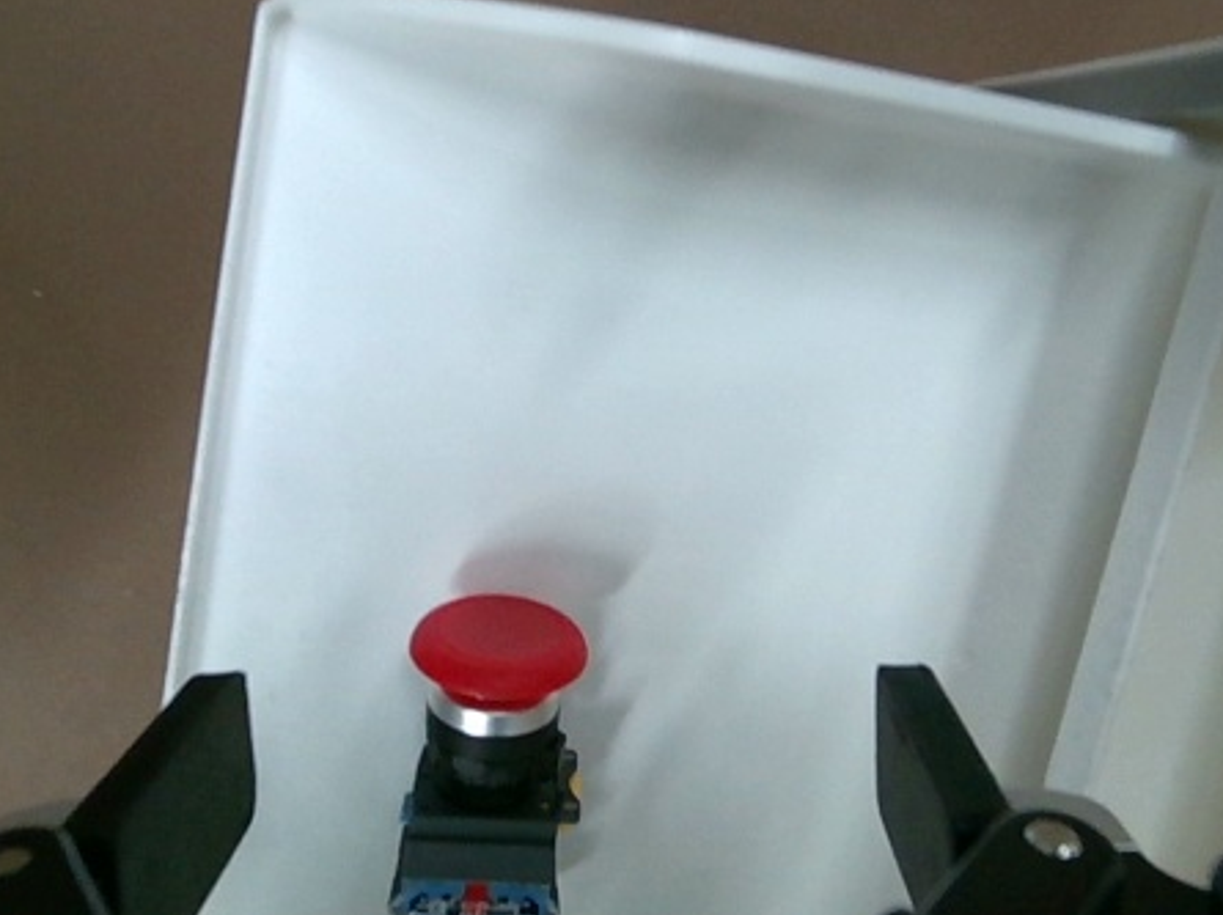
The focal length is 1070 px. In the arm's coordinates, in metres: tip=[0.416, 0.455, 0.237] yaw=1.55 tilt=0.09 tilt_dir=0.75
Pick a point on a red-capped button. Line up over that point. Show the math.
Red-capped button: at (501, 652)
Spot straight below the gripper: (560, 490)
Error right in the picture: about -0.013 m
Error up in the picture: about -0.024 m
Picture right, in the arm's axes = (cos(yaw), sin(yaw)) = (cos(1.55), sin(1.55)) = (0.021, 1.000)
Picture up, in the arm's axes = (-sin(yaw), cos(yaw)) = (-1.000, 0.021)
Move = error right * picture right + error up * picture up = -0.013 * (0.021, 1.000) + (-0.024) * (-1.000, 0.021) = (0.024, -0.014) m
Target = tip + move = (0.416, 0.455) + (0.024, -0.014) = (0.440, 0.441) m
Length of the move = sqrt(0.024^2 + (-0.014)^2) = 0.028 m
Already lined up (within 0.02 m)? 0.028 >= 0.02, so no
